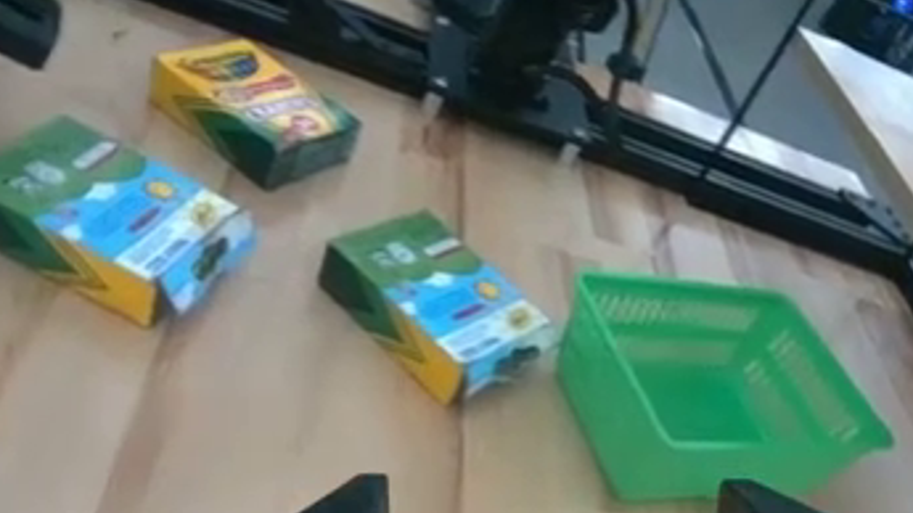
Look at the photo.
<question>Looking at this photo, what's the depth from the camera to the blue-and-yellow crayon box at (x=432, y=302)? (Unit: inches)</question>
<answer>Depth: 16.4 inches.</answer>
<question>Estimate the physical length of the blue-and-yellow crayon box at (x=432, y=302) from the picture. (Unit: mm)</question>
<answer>Approximately 104 millimetres.</answer>
